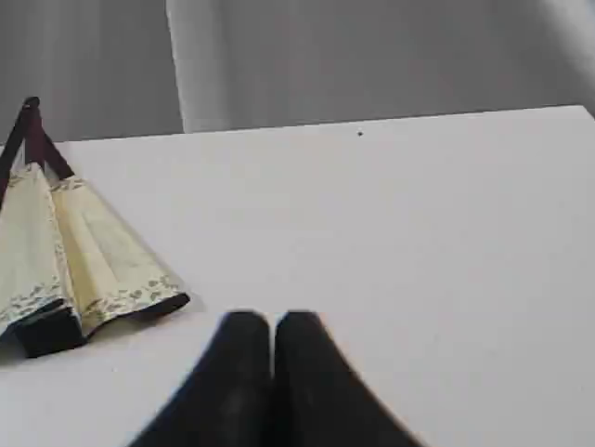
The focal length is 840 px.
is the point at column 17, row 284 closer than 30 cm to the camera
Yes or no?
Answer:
No.
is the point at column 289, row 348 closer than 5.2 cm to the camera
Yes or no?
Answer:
No.
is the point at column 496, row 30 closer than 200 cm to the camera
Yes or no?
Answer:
Yes.
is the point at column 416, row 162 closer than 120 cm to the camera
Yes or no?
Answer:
Yes.
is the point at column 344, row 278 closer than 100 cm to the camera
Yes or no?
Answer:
Yes.
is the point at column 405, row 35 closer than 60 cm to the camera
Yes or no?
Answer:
No.
